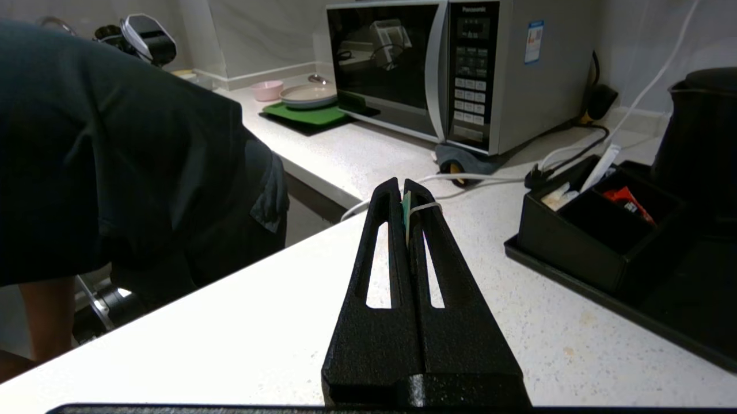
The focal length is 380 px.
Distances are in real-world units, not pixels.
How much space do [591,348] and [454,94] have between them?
1.484ft

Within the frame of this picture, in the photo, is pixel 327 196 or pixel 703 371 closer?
pixel 703 371

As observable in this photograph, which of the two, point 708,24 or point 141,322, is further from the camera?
point 708,24

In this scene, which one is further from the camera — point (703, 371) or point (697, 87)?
point (697, 87)

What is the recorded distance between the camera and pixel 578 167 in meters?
0.470

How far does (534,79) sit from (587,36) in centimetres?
17.8

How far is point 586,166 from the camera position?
481mm

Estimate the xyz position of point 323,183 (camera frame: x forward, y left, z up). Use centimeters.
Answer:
(70.9, 8.4, 5.6)

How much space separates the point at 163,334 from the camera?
403 millimetres

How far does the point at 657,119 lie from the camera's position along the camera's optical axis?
0.730m

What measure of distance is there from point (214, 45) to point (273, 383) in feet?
4.510

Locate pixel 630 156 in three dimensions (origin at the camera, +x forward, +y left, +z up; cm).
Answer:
(67.0, -47.0, 10.3)

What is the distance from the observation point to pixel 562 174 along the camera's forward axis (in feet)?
1.481

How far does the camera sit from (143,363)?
0.373 m

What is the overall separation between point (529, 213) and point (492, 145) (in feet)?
0.821

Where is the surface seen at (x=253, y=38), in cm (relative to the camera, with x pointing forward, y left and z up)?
(138.9, 42.3, 65.0)

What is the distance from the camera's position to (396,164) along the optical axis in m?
0.722

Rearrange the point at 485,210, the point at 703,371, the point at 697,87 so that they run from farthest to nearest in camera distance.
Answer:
the point at 485,210 → the point at 697,87 → the point at 703,371

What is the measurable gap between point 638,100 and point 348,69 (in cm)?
58.7

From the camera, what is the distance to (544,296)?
40.9 centimetres

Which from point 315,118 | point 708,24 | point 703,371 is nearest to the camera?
point 703,371

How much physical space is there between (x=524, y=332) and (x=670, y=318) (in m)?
0.142

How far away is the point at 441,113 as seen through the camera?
673mm
